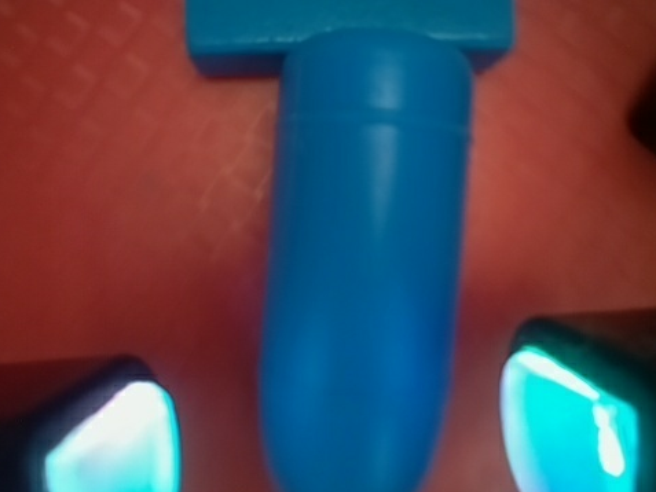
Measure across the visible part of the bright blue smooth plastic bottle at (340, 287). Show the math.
Real size ≈ 3.1 cm
Endpoints: (268, 282), (456, 297)
Size in the image = √((456 − 268)² + (297 − 282)²) = 189 px
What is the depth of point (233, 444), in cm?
9.6
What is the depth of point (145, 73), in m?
0.090
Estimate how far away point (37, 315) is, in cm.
9.2
